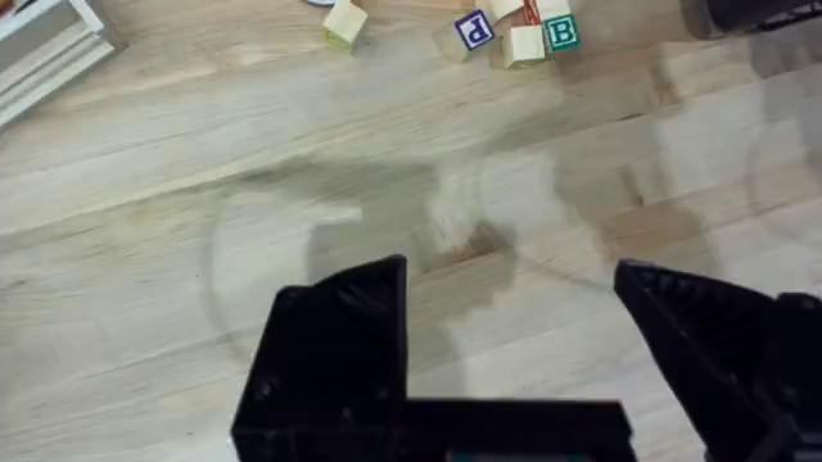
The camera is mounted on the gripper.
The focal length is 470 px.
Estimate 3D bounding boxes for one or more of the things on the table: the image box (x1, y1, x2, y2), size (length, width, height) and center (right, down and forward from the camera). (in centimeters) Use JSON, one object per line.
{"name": "wooden letter block", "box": [502, 24, 546, 69], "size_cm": [3.4, 3.3, 3.1], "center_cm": [10.3, -17.1, 44.6]}
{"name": "wooden letter block", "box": [434, 10, 494, 62], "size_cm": [3.9, 3.9, 3.2], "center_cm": [4.9, -18.2, 43.9]}

